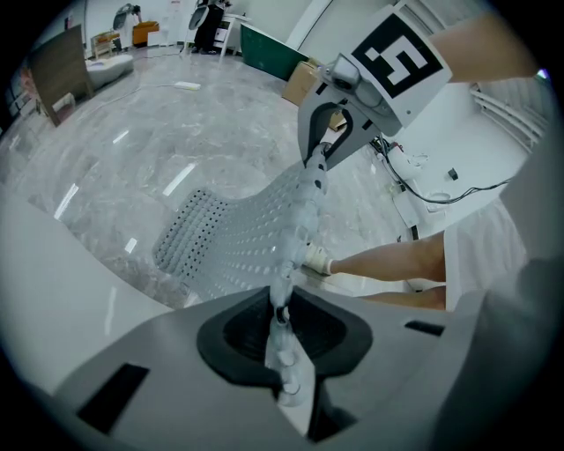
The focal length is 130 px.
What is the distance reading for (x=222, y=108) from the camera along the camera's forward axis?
778 millimetres

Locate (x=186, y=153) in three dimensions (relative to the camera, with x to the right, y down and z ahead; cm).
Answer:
(-49.1, -36.6, 56.2)

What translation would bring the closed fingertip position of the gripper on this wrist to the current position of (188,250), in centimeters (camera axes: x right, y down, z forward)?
(-35.2, 4.8, 32.2)

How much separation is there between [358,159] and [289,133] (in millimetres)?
1003

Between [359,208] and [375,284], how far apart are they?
24.72 inches

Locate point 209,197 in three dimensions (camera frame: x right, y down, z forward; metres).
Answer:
(-0.314, -0.114, 0.541)

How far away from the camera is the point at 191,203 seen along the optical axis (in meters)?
0.50

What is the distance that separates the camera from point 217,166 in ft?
2.01

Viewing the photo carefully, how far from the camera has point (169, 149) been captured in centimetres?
52.8

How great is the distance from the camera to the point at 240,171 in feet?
2.16

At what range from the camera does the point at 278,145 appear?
857mm

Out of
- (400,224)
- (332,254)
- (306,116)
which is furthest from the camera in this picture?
(400,224)

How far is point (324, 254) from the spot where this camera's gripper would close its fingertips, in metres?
0.53

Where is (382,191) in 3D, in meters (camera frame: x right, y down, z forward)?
(1.328, -0.416, 1.452)

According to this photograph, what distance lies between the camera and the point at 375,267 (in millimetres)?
395

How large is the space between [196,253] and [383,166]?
2900 mm

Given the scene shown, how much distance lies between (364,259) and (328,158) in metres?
0.44

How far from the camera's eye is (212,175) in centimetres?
58.7

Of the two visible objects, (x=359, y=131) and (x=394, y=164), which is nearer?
(x=359, y=131)

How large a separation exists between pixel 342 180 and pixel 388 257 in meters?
0.86

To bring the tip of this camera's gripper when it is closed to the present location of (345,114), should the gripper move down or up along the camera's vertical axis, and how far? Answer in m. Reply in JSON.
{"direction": "up", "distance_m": 0.176}

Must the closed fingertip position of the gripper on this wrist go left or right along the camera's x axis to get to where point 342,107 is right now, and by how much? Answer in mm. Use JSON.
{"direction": "right", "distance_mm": 61}

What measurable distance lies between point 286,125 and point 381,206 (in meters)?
1.28

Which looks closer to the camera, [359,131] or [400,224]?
[359,131]

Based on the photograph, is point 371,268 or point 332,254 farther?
point 332,254

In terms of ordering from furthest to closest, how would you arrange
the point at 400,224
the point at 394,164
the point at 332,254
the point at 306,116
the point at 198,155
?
the point at 394,164 → the point at 400,224 → the point at 332,254 → the point at 198,155 → the point at 306,116

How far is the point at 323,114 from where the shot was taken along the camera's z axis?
0.14m
